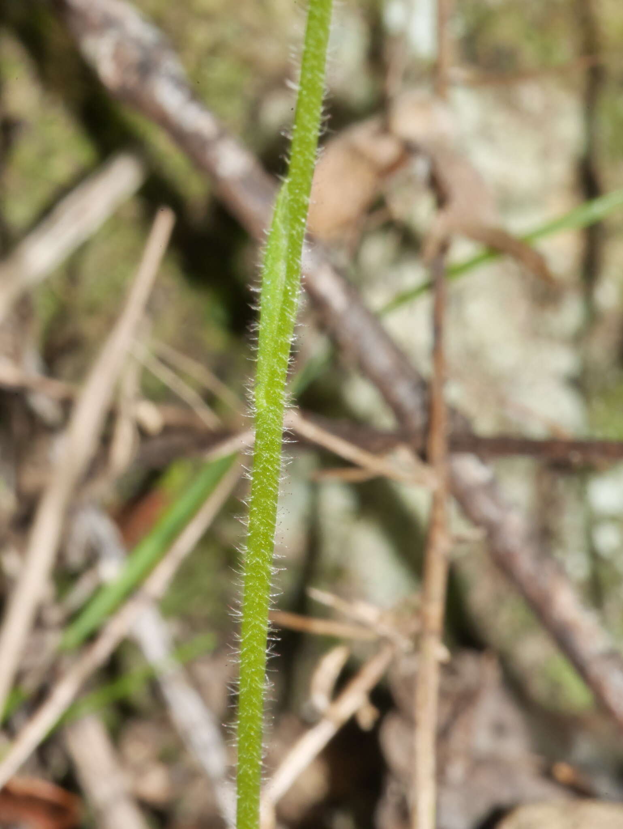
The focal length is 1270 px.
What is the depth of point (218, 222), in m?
0.174
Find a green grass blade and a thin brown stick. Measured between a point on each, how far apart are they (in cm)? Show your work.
Green grass blade: pixel (146, 554), depth ~ 15.0 cm
Thin brown stick: pixel (327, 726), depth ~ 13.6 cm
Offset across the image ~ 2.7 cm
Depth offset = 15.0 - 13.6 = 1.4 cm
Straight-line distance = sqrt(offset across the image**2 + depth offset**2) = sqrt(2.7**2 + 1.4**2) = 3.0 cm
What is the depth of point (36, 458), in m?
0.171
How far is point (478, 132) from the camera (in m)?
0.167
